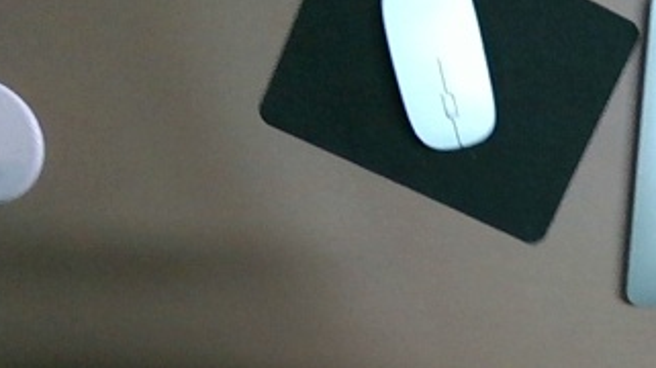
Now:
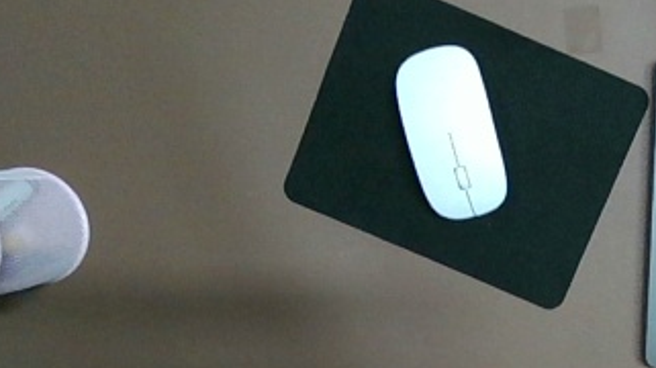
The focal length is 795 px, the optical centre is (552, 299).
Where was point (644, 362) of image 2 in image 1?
[624, 300]
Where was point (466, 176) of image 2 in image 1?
[454, 105]
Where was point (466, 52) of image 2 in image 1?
out of view
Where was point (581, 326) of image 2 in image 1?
[562, 261]
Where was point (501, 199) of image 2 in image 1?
[488, 130]
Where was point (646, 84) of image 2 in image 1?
[637, 19]
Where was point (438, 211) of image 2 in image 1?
[423, 140]
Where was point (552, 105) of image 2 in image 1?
[542, 35]
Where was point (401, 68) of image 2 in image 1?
out of view
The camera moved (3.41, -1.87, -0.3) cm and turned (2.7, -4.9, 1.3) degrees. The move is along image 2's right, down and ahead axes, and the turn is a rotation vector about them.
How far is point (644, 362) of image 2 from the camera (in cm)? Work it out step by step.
Match in image 1: (624, 300)
Lens distortion: small
With the camera's turn undone = (624, 300) rotated by (-2.7, 4.9, -1.3) degrees = (694, 335)
Shift in x = 694 - 644 = 50 px
Pixels from centre = 694 - 552 = 142 px
Depth = (focal length * move right - pixels from centre * move ahead) / shift = (795 * 3.41 - 142 * (-0.3)) / 50 = (2710.95 - (-42.6)) / 50 = 2753.55 / 50 = 55.1 cm
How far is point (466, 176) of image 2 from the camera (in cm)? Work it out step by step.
Match in image 1: (454, 105)
Lens distortion: small
With the camera's turn undone = (454, 105) rotated by (-2.7, 4.9, -1.3) degrees = (519, 147)
Shift in x = 519 - 466 = 53 px
Pixels from centre = 519 - 552 = -33 px
Depth = (focal length * move right - pixels from centre * move ahead) / shift = (795 * 3.41 - (-33) * (-0.3)) / 53 = (2710.95 - 9.9) / 53 = 2701.05 / 53 = 51.0 cm
